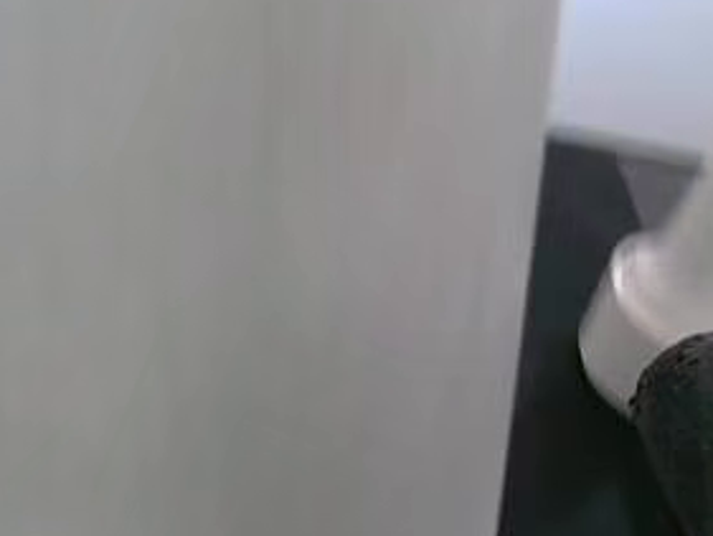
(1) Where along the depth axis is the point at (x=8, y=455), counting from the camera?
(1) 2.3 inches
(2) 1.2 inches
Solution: (1)
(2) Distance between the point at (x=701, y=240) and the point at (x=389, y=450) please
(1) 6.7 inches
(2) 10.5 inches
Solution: (2)
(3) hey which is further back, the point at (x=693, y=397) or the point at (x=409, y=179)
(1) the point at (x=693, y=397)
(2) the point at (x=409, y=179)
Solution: (1)
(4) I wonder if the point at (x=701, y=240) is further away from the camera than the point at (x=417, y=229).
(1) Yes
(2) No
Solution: (1)
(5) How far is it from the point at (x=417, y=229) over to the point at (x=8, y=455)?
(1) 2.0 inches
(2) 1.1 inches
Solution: (2)
